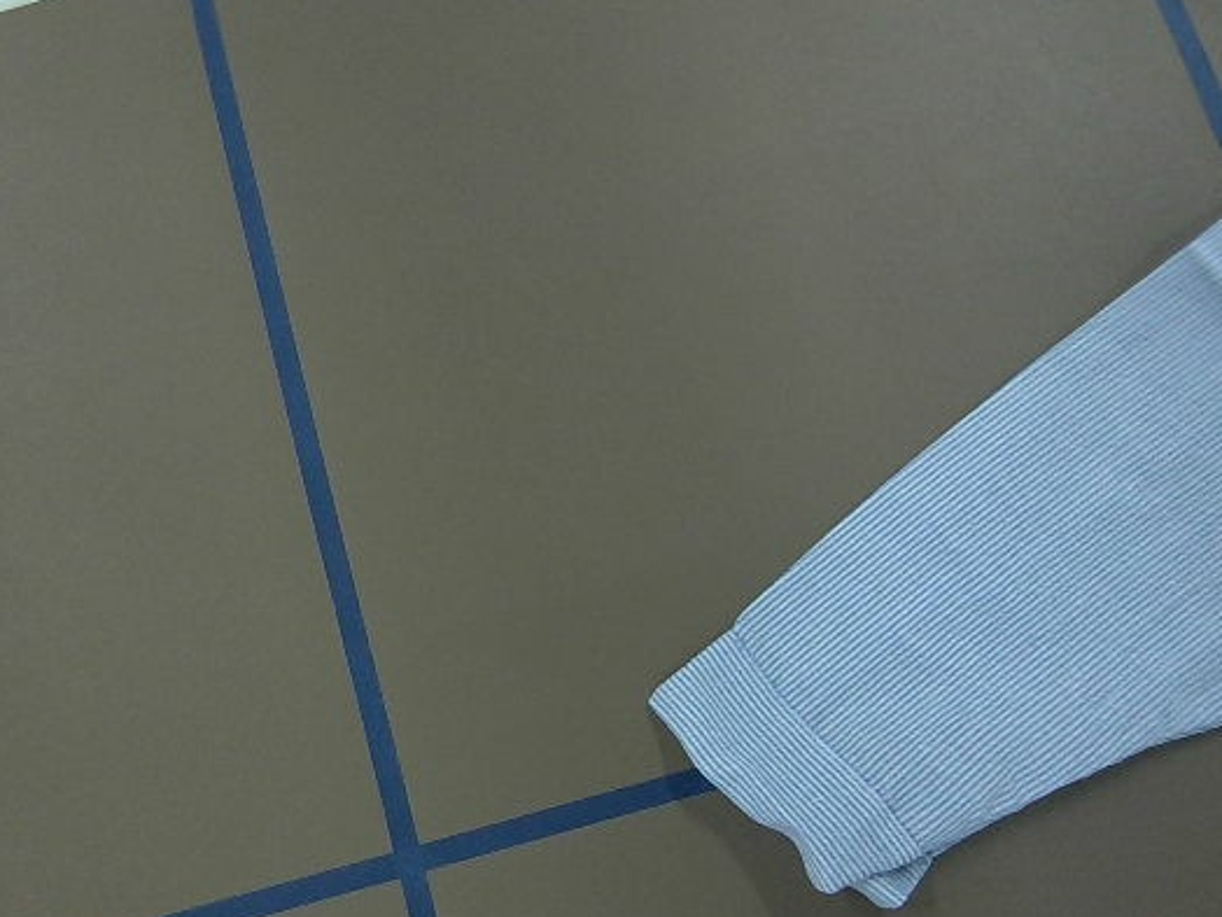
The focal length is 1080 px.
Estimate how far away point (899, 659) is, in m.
0.42
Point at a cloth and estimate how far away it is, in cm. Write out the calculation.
Position in the image: (1059, 596)
Edges: (962, 423), (1198, 731)
Span in pixels = sqrt((1198 - 962)^2 + (731 - 423)^2) = 388 px
True span ≈ 14.5 cm
Depth = focal length * true span / span in pixels = 1080 * 14.5 / 388 = 40.4 cm
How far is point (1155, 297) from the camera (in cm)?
43.6
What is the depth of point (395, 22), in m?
0.47
